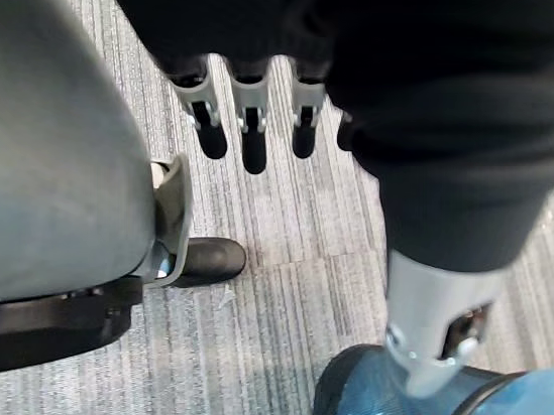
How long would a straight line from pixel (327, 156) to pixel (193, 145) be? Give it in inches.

8.7 inches

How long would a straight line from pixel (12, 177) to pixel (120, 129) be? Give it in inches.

1.8 inches

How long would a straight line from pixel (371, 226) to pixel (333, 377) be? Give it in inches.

9.5 inches

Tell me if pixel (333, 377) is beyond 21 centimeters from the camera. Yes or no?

yes

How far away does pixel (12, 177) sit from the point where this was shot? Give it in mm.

66 millimeters

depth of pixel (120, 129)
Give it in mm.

106 millimeters

